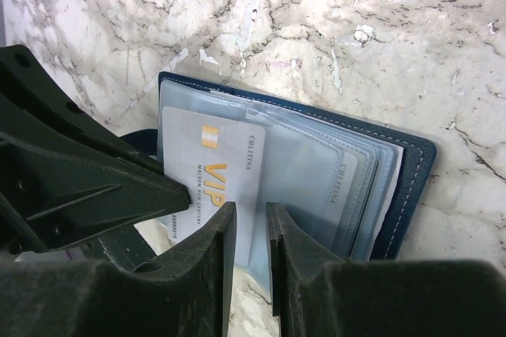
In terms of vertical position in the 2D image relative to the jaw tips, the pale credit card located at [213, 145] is further up.
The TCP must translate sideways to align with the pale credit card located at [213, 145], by 2.0 cm to the left.
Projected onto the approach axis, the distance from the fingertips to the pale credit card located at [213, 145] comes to 3.0 cm.
